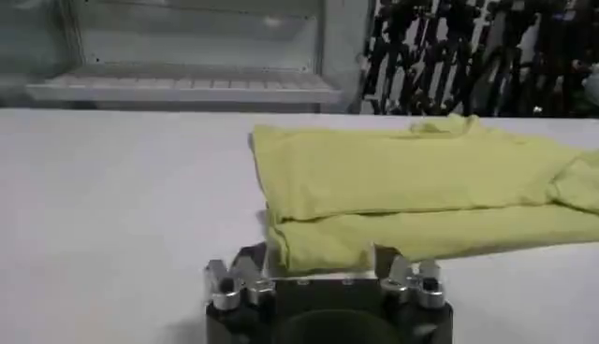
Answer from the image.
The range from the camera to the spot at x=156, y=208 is 283 mm.
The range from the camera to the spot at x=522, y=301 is 222 mm.
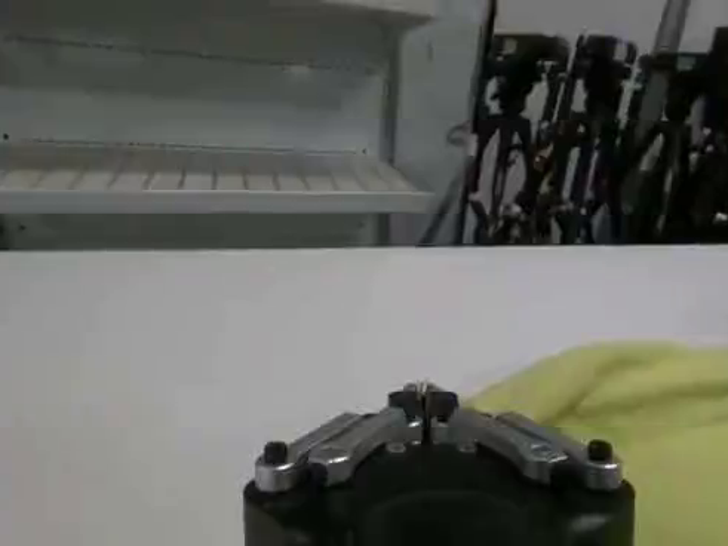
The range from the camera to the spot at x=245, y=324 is 361 mm.
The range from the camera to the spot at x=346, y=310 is 390 mm.
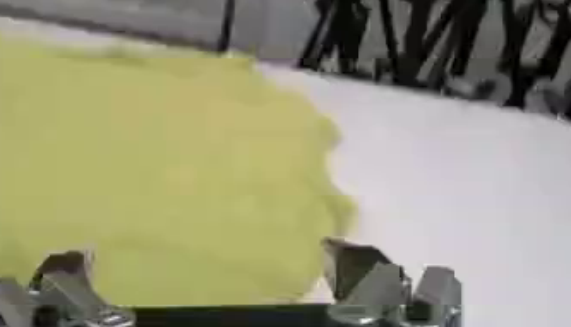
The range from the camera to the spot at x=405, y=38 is 1290 mm.
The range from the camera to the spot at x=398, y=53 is 1298 mm.
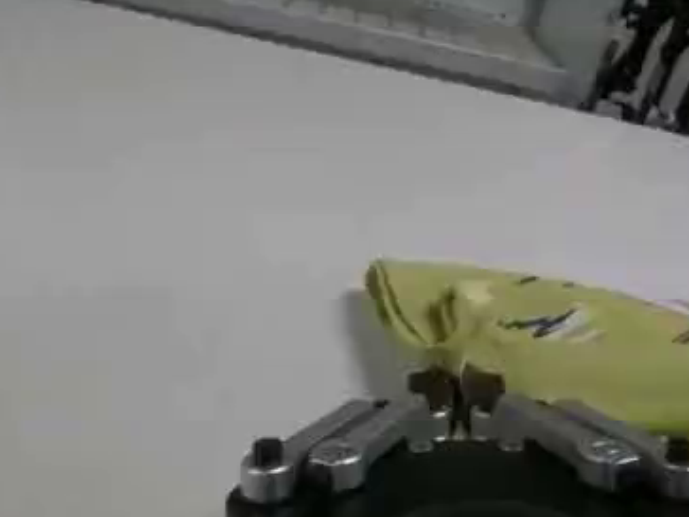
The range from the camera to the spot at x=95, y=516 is 181 mm.
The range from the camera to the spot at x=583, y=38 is 961 mm.
